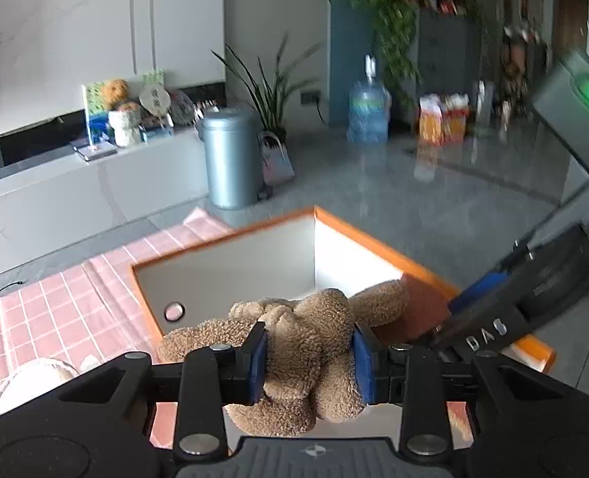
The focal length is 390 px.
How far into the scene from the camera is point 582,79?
0.101 metres

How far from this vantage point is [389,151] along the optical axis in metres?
2.281

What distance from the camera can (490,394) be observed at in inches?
2.85

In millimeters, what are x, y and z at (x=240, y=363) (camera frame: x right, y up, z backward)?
(-15, -34, -101)

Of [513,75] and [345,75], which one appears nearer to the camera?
[345,75]

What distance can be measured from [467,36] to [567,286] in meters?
3.247

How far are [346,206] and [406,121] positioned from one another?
1.293m

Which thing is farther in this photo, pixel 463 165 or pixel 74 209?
pixel 463 165

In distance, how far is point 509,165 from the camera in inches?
82.93

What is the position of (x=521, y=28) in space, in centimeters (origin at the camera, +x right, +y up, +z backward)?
(284.5, 270.8, -375.2)

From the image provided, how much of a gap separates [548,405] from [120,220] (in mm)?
1655

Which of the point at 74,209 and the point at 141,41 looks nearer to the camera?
the point at 74,209

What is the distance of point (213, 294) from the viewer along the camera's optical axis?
1.273ft

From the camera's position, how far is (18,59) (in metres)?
1.159

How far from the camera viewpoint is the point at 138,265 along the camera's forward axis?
12.69 inches

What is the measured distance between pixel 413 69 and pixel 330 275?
7.709 feet

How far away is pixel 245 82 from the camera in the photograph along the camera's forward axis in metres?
1.941
